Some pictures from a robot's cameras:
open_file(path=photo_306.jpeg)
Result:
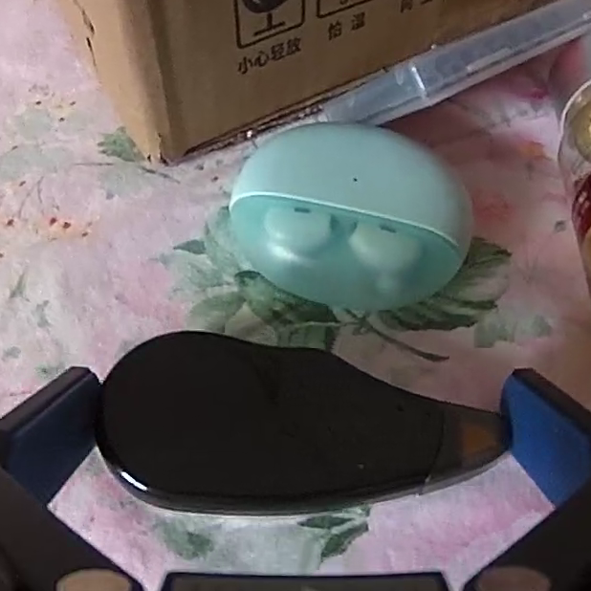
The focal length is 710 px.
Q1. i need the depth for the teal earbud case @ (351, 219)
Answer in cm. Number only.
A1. 16.4

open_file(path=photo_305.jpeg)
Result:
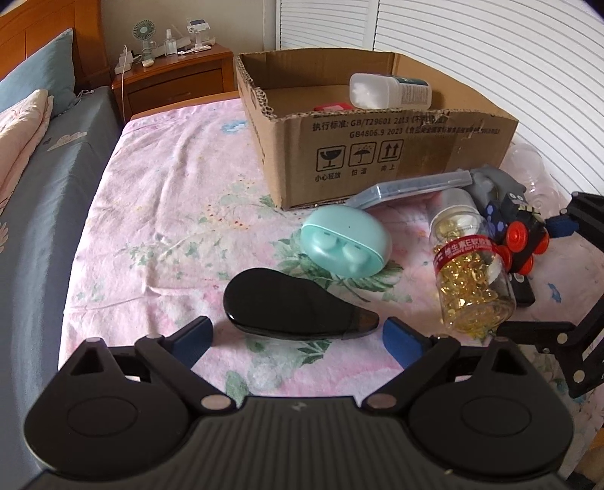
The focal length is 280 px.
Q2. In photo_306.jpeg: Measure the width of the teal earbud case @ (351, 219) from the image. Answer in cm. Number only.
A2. 5.8

